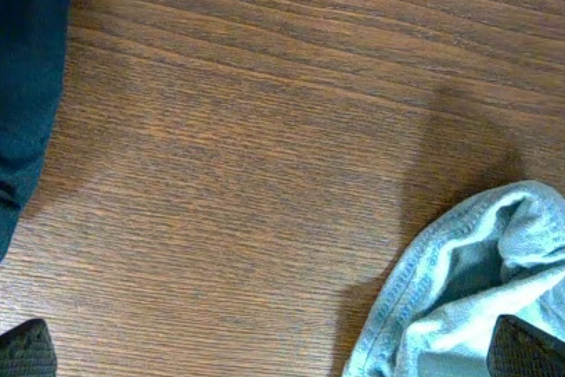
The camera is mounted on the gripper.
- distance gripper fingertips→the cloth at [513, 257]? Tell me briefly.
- 9.4 cm, roughly.
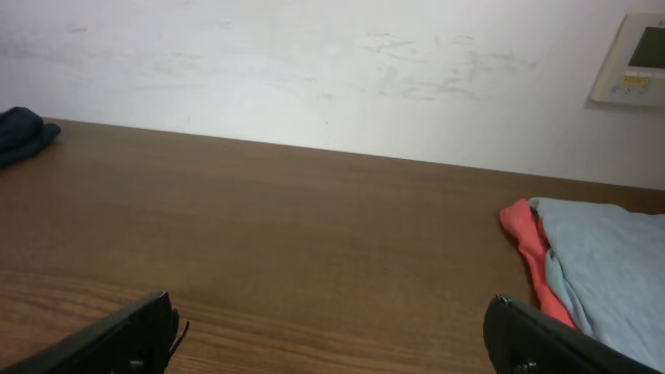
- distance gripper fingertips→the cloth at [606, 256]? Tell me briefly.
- 39.4 cm, roughly.
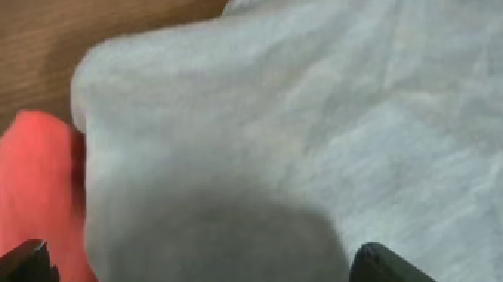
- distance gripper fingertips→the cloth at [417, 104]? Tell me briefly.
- 7.3 cm, roughly.
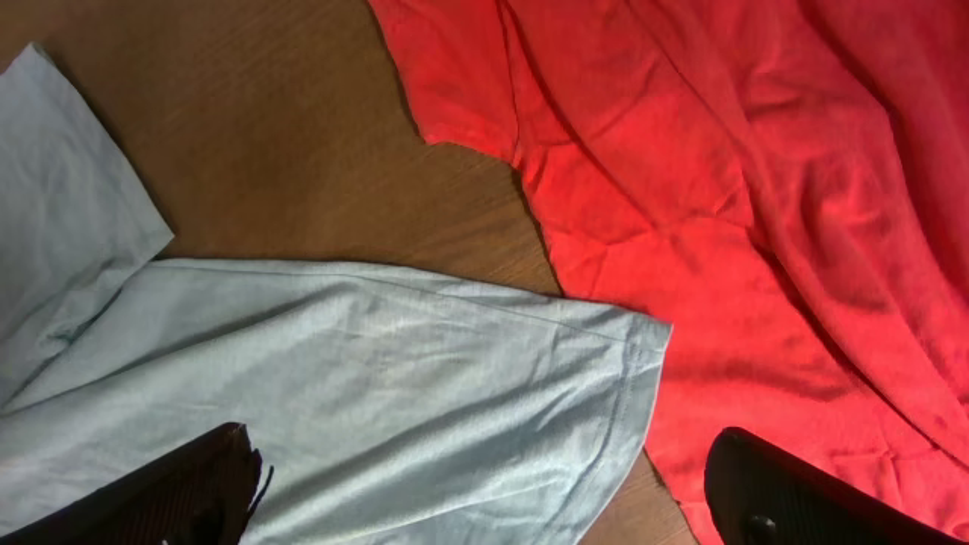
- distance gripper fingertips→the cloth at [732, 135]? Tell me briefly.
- 26.6 cm, roughly.
